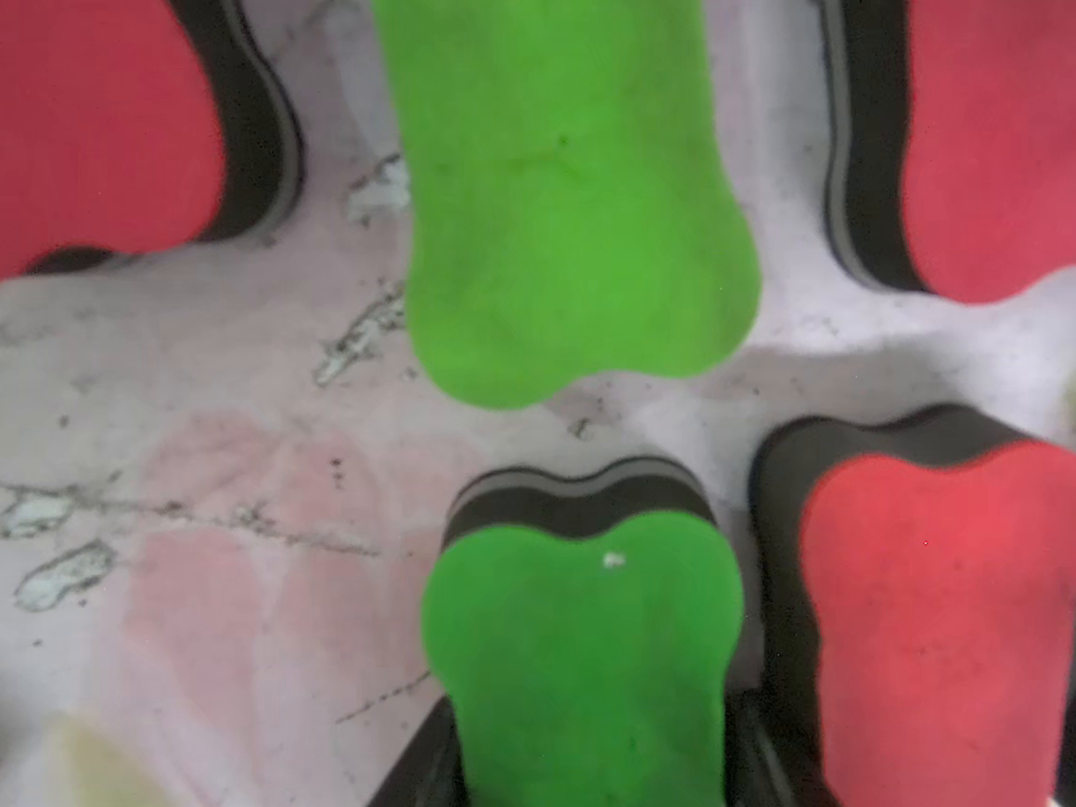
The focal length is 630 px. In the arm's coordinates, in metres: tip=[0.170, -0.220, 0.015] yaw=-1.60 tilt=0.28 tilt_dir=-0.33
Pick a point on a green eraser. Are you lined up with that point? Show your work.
Green eraser: at (581, 634)
Where the gripper would land: (601, 729)
Offset right in the image ≈ -0.003 m
Offset up in the image ≈ 0.026 m
Image right, in the arm's axes = (cos(yaw), sin(yaw)) = (cos(-1.60), sin(-1.60)) = (-0.029, -1.000)
Image up, in the arm's axes = (-sin(yaw), cos(yaw)) = (1.000, -0.029)
Move = offset right × image right + offset up × image up = -0.003 × (-0.029, -1.000) + 0.026 × (1.000, -0.029) = (0.026, 0.002) m
Target = tip + move = (0.170, -0.220) + (0.026, 0.002) = (0.196, -0.218) m
Distance to move = √(0.026² + 0.002²) = 0.026 m
Lined up (within 0.02 m)? 0.026 ≥ 0.02, so no
